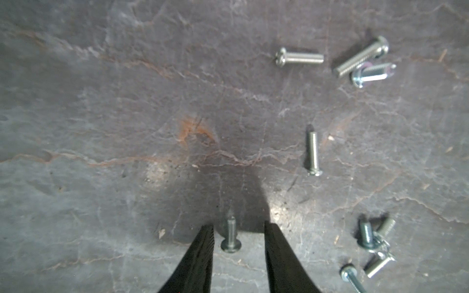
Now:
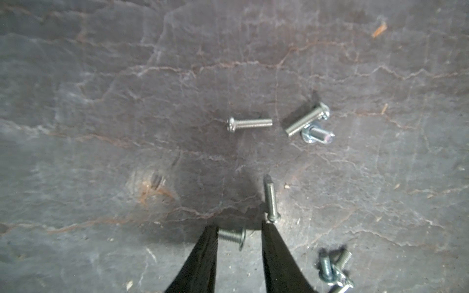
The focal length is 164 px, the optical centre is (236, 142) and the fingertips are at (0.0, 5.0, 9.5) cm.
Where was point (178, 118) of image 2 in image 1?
[225, 49]
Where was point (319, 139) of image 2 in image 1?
[377, 74]
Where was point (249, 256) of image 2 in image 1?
[286, 214]
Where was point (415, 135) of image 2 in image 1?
out of view
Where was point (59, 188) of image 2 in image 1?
[103, 118]
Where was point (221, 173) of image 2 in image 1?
[264, 116]
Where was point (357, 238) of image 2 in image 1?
[401, 207]
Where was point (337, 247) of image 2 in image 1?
[378, 214]
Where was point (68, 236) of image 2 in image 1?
[107, 172]
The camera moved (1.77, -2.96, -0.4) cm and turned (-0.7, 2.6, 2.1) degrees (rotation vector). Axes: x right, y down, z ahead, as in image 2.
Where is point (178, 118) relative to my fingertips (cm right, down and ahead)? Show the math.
In image 1: (225, 49)
Lens distortion: small
With the camera's turn undone = (225, 49) rotated by (0.7, -2.6, -2.1) degrees = (214, 47)
Shift in y = 47 − 118 = -71 px
Pixels from centre = 47 − 142 = -95 px
Depth = (focal length × move down − pixels from centre × move ahead) / shift = (164 × (-2.96) − (-95) × (-0.4)) / (-71) = (-485.44 − 38) / (-71) = -523.44 / (-71) = 7.4 cm
Right of the camera = (x − centre x) × depth / focal length = (178 − 236) × 7.4 / 164 = -2.6 cm
Down from the camera = (y − centre y) × depth / focal length = (118 − 142) × 7.4 / 164 = -1.1 cm
Offset = (right, down, depth) − fingertips = (-2.6, -1.1, 7.4) − (0.0, 5.0, 9.5) = (-2.6, -6.1, -2.1) cm
Between the fingers? no
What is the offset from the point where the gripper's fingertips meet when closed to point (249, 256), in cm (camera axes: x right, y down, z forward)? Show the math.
In image 1: (286, 214)
Lens distortion: small
With the camera's turn undone = (286, 214) rotated by (0.7, -2.6, -2.1) degrees = (280, 209)
Shift in y = 209 − 256 = -47 px
Pixels from centre = 209 − 142 = 67 px
Depth = (focal length × move down − pixels from centre × move ahead) / shift = (164 × (-2.96) − 67 × (-0.4)) / (-47) = (-485.44 − (-26.8)) / (-47) = -458.64 / (-47) = 9.8 cm
Right of the camera ≈ 0.8 cm
Down from the camera ≈ 6.4 cm
Offset = (right, down, depth) − fingertips = (0.8, 6.4, 9.8) − (0.0, 5.0, 9.5) = (0.8, 1.4, 0.3) cm
Between the fingers? maybe
